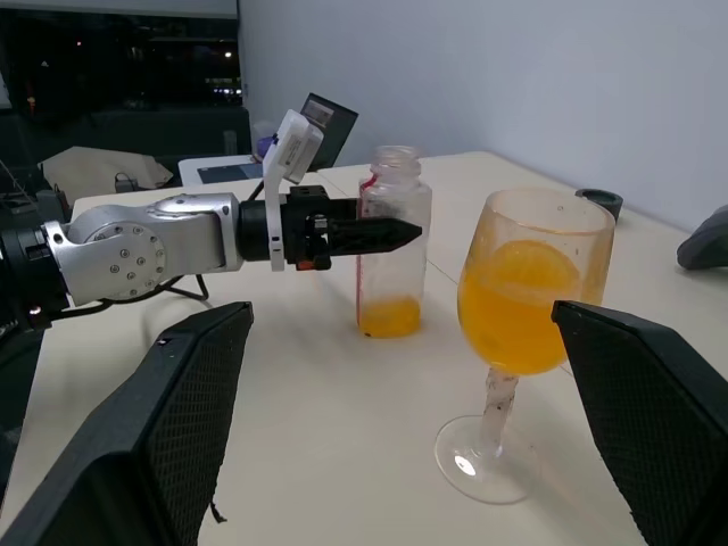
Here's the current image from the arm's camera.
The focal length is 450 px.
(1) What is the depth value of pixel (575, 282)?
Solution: About 19.7 cm.
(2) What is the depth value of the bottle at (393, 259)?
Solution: About 36.6 cm.
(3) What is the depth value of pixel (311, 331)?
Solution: About 41.2 cm.
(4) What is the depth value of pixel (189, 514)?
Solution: About 6.8 cm.
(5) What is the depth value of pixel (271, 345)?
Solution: About 39.4 cm.
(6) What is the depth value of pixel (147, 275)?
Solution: About 30.6 cm.
